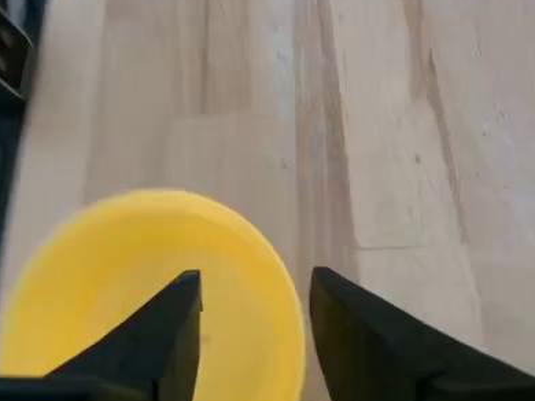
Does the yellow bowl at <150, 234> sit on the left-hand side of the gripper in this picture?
Yes

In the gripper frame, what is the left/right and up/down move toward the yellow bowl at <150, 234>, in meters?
In the end effector's frame, pointing the fingers straight at the yellow bowl at <150, 234> calls for a shift of 0.037m left and 0.022m down.

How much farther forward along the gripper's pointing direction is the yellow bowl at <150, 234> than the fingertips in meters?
To be level with the yellow bowl at <150, 234>, the gripper must still advance 0.083m.

